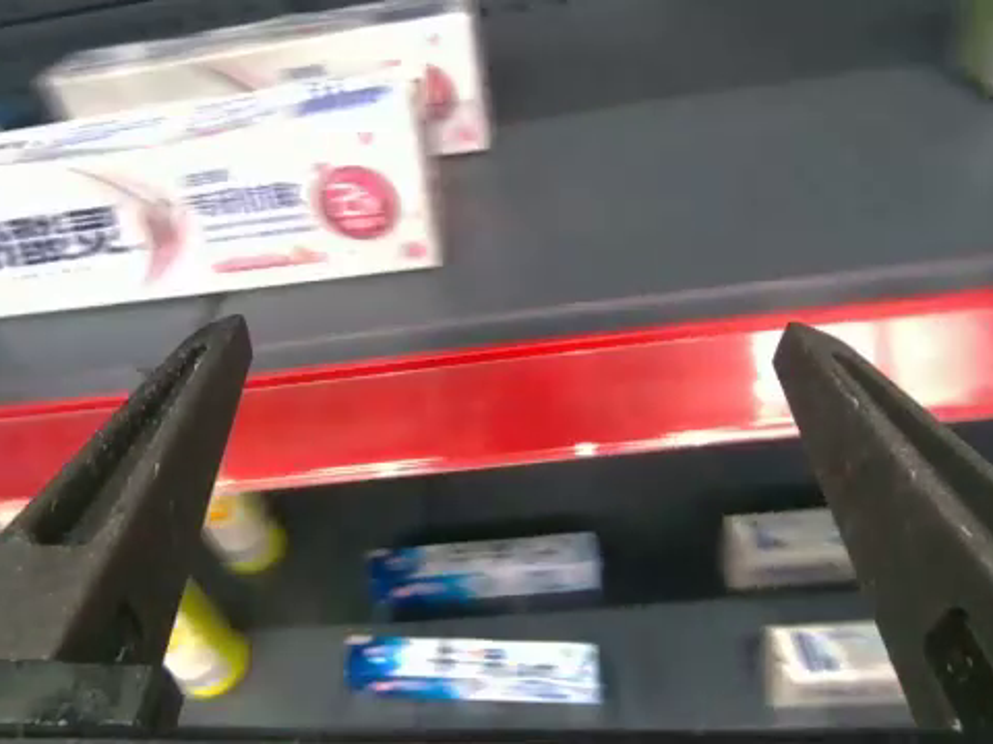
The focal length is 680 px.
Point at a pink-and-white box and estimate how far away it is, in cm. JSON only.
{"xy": [259, 189], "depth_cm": 23.0}
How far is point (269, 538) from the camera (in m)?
0.648
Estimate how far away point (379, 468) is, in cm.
22.9
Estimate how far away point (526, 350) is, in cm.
21.5
